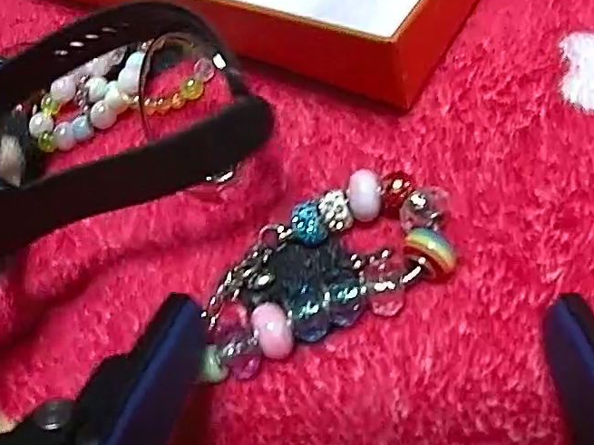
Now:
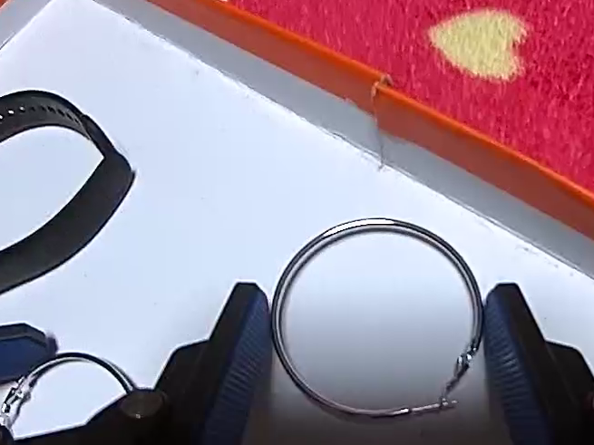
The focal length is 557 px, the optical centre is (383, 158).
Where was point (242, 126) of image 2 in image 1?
out of view
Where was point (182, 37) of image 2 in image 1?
out of view
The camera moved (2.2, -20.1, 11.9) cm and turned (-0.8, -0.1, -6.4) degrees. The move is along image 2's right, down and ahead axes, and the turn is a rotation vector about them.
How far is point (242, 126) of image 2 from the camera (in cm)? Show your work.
Same point in image 1: out of view, so can't triangulate
Depth by eye ~ 16.7 cm
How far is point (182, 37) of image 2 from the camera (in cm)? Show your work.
Same point in image 1: out of view, so can't triangulate
Depth by eye ~ 18.2 cm
